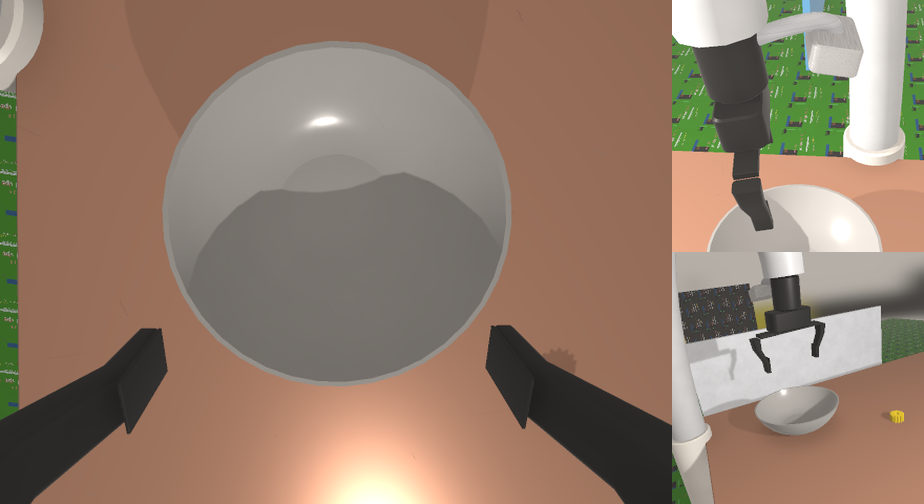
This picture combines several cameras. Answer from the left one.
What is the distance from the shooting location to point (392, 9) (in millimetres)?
252

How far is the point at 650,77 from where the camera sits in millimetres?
265

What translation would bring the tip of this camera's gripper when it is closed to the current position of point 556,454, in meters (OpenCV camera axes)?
(0.174, 0.126, 0.190)

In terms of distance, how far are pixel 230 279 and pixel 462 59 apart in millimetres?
197

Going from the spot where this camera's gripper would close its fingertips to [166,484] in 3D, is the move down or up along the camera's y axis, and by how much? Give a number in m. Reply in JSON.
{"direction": "down", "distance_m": 0.148}

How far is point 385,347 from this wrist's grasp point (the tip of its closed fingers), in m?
0.131

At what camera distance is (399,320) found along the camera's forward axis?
0.270 m

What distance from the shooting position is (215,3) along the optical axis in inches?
9.80

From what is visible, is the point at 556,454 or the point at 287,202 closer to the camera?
the point at 287,202

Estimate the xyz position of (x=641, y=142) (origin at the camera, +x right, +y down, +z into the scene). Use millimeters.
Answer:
(199, -71, 274)

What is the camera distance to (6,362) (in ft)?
3.775

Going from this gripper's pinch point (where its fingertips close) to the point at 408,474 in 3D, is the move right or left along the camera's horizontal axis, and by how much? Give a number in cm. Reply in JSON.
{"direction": "right", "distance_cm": 6.0}

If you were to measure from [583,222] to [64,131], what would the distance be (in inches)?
13.50

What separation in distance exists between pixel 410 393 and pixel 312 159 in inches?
7.21

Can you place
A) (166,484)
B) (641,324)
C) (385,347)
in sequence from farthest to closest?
(166,484), (641,324), (385,347)

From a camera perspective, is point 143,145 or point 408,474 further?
point 408,474

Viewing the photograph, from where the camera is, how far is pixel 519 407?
116 mm

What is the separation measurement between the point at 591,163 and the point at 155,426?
1.170 ft

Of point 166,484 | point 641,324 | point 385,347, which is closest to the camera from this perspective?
point 385,347

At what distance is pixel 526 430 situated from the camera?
0.323m

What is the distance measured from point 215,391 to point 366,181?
0.186 meters

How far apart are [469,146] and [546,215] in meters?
0.092

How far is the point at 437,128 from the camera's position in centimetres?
23.9

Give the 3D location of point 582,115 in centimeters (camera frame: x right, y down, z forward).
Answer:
(15.8, -8.7, 26.9)

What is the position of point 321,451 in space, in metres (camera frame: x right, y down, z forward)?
(-0.012, 0.152, 0.322)

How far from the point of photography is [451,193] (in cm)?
25.7
